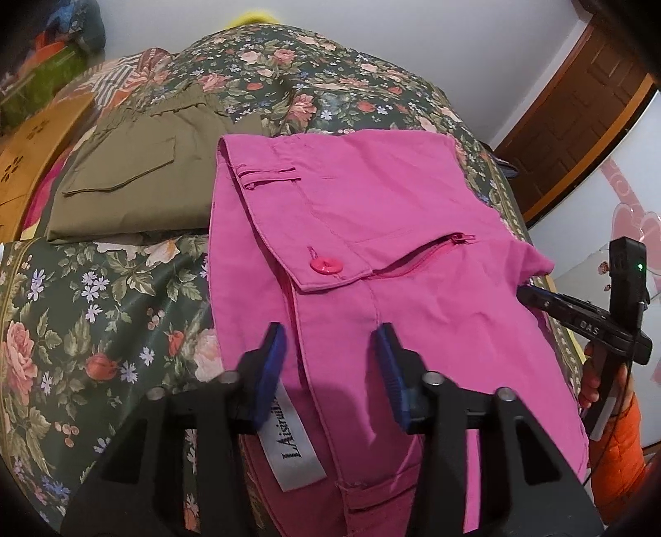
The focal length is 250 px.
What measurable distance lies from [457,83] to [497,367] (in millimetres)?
1981

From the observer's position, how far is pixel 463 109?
1535mm

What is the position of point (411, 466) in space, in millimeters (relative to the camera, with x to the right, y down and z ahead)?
(37, 92, 86)

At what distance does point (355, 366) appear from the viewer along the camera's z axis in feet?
0.356

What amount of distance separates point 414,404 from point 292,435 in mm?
53

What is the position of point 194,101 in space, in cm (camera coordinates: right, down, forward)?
(-15.8, -18.9, 21.4)

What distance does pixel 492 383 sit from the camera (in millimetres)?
118

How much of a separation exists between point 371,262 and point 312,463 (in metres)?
0.108

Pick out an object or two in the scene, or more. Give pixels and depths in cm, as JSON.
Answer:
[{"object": "bright pink cotton pants", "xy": [372, 248], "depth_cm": 15.0}]

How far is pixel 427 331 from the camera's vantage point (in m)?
0.129

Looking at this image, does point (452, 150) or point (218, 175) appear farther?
point (452, 150)

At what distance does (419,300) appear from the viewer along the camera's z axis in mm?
139

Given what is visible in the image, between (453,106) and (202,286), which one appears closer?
(202,286)

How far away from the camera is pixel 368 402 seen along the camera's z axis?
0.101 meters

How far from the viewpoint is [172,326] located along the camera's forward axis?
0.140 m

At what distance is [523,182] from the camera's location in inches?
62.31

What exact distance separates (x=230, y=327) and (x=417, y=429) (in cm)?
9.6

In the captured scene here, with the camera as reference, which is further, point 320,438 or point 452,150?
point 452,150
